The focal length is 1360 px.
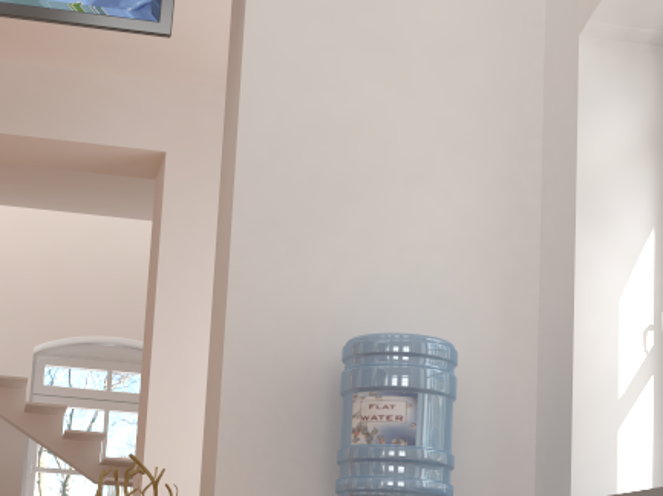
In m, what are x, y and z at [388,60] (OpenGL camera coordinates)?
(0.20, 0.67, -5.01)

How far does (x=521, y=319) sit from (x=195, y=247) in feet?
8.92

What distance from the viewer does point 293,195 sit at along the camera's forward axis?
4.80 meters

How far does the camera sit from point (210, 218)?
7267 millimetres

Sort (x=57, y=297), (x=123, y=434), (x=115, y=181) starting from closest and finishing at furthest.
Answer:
(x=115, y=181) < (x=57, y=297) < (x=123, y=434)

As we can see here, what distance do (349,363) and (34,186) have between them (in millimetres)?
5402

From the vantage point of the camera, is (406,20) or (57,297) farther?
(57,297)

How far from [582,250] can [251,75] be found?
1296mm

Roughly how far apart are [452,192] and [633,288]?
0.72 m

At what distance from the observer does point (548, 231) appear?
4.91 m

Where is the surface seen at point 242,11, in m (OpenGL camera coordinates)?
(-0.32, 0.85, -4.98)

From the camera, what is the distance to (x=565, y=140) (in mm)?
4861

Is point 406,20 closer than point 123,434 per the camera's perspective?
Yes

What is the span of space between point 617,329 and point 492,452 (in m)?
0.59

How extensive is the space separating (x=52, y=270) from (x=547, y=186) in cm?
673

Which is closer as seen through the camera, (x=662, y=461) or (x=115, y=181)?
(x=662, y=461)

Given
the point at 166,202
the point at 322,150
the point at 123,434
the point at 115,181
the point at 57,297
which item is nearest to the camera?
the point at 322,150

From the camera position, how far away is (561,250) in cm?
478

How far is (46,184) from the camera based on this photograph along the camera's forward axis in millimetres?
9255

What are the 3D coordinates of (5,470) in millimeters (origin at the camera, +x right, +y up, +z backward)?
(-2577, -1756, -10476)

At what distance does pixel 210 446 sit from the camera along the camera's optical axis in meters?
4.66

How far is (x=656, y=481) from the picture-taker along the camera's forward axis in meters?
4.52

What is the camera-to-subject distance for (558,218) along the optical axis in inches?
190
